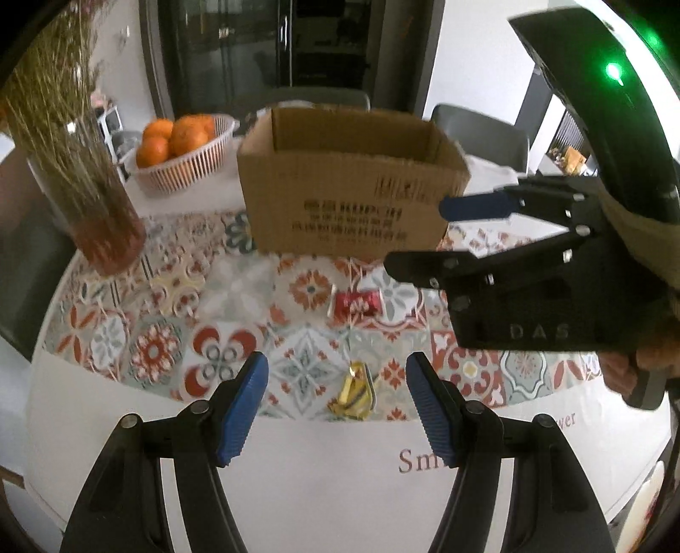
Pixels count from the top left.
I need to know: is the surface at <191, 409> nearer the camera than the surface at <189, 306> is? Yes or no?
yes
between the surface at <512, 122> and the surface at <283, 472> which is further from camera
surface at <512, 122>
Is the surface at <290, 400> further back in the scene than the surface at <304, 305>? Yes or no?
no
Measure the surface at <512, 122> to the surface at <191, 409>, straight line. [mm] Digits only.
1826
